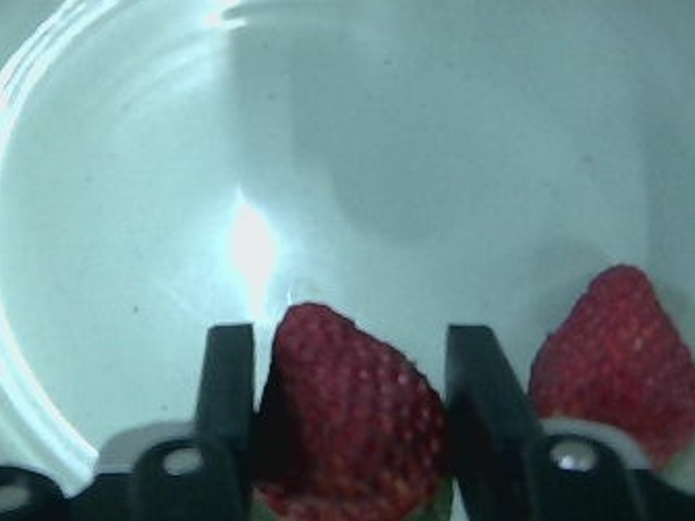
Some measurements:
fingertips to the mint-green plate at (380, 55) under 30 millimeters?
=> No
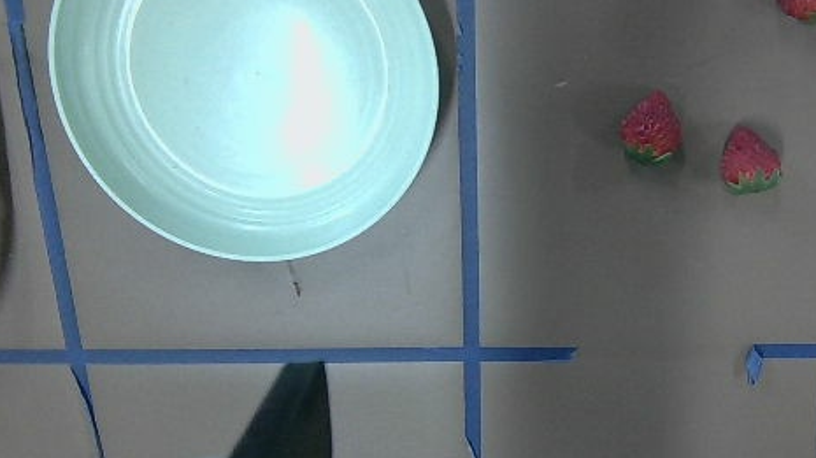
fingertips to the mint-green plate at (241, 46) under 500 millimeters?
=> Yes
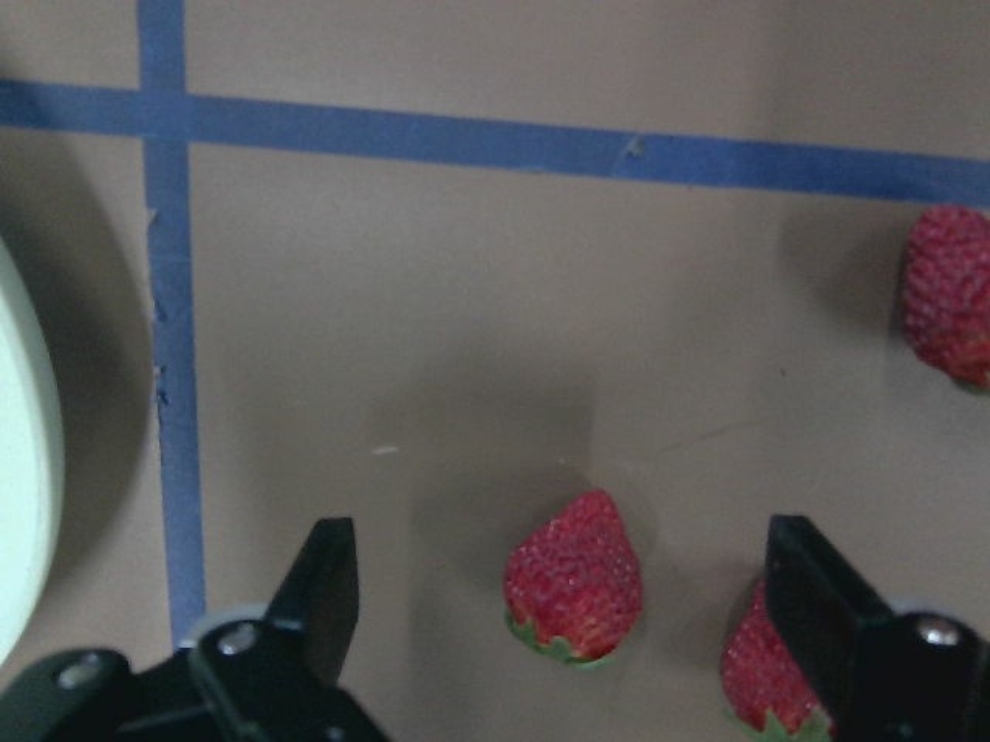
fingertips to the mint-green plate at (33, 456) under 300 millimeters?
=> Yes
